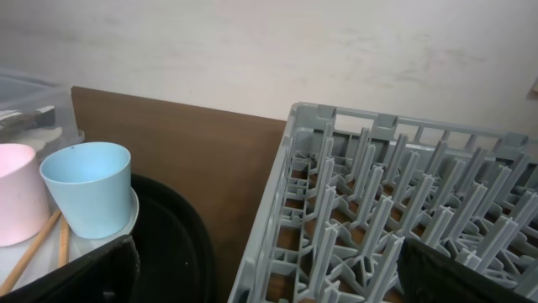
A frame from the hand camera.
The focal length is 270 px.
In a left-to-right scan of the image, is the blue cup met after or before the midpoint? before
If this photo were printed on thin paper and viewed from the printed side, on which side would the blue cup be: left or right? left
